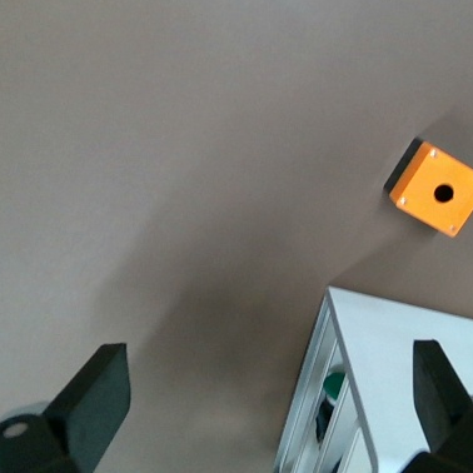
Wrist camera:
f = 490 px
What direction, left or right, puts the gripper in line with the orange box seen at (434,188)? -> right
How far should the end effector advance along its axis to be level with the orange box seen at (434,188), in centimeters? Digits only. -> 34.4
